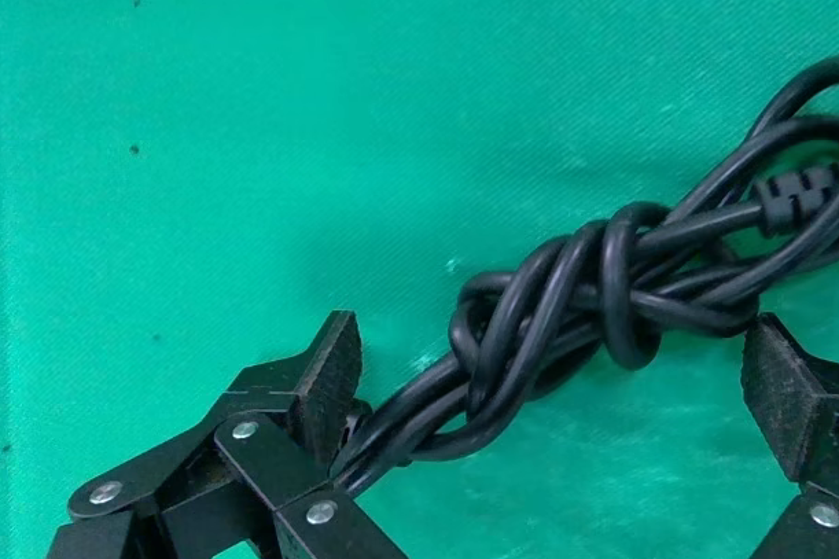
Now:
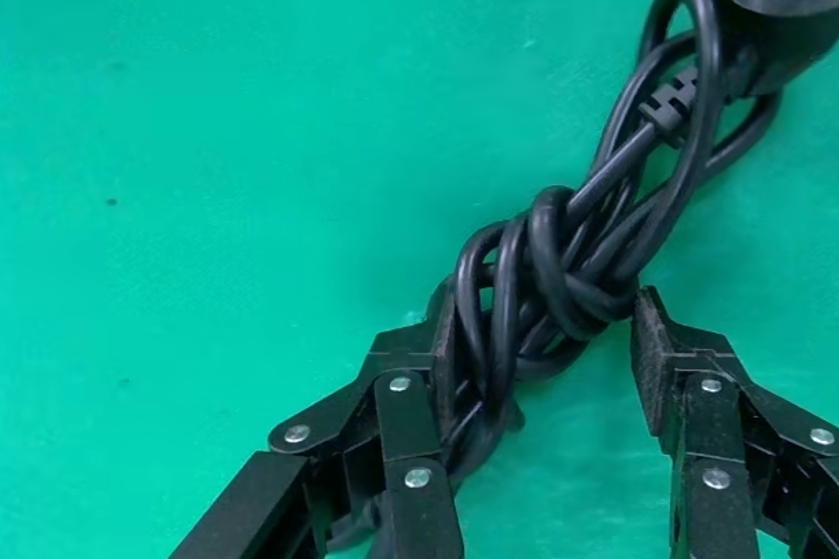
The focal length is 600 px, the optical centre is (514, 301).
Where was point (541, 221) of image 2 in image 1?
moved
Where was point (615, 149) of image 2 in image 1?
moved
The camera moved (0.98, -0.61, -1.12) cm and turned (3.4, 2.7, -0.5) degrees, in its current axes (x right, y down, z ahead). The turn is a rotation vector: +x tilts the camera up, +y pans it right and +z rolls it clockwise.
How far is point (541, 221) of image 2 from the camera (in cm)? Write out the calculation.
Match in image 1: it moved, so can't triangulate
Estimated depth ≈ 14.1 cm
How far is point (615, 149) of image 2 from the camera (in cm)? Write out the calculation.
Match in image 1: it moved, so can't triangulate
Estimated depth ≈ 14.5 cm
